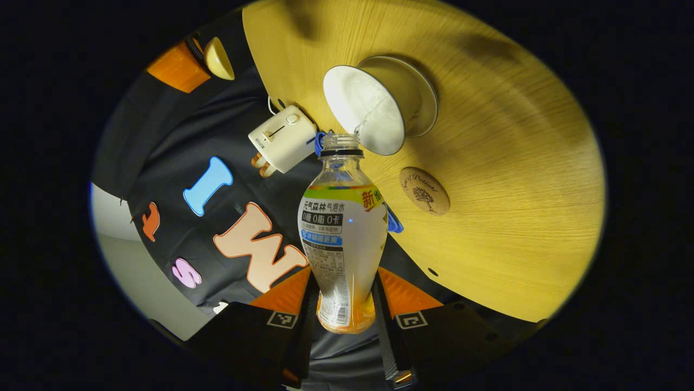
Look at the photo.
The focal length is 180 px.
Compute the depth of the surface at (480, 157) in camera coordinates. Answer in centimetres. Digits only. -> 11.0
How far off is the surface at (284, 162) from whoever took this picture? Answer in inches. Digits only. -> 17.8
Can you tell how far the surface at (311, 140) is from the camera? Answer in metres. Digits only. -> 0.434
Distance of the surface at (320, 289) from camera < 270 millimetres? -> Yes
